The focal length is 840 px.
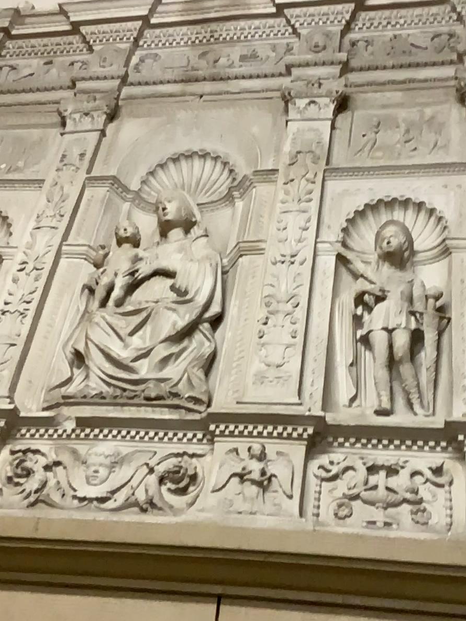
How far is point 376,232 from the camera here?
2.39m

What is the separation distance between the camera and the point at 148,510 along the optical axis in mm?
1916

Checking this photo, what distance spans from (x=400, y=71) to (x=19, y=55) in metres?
1.45

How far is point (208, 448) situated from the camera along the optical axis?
199 centimetres

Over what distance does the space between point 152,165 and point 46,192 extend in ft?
1.17

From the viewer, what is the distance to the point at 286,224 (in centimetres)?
243

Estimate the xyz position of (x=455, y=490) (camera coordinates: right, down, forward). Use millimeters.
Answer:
(481, 391, 1797)

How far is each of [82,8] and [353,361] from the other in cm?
192

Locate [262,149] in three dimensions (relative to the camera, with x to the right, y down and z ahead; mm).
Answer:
(97, -519, 2710)

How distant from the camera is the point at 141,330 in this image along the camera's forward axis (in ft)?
7.50

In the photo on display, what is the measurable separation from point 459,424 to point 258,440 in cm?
46

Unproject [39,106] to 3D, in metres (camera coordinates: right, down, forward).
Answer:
(-0.70, -0.74, 3.07)

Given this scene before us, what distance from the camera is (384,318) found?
2188 mm

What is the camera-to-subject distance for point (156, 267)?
2441 mm

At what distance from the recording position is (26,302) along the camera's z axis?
8.01 ft

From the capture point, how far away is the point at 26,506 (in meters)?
1.96

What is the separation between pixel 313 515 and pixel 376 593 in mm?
233
